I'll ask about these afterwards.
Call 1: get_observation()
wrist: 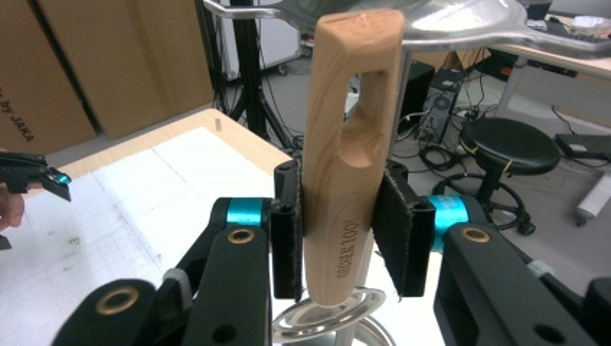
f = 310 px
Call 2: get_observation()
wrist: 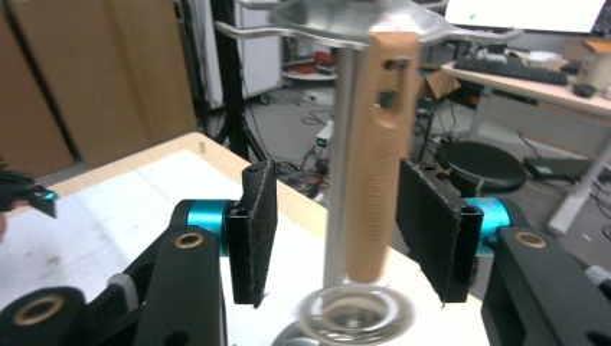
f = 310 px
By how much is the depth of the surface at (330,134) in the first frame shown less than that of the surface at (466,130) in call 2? 228.5 centimeters
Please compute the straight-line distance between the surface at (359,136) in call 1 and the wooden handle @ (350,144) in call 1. approx. 0.3 centimeters
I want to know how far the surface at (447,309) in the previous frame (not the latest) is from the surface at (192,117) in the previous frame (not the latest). approx. 87.6 centimeters
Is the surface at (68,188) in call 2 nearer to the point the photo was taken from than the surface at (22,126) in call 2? yes
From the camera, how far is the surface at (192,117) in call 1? approx. 86.0 centimeters
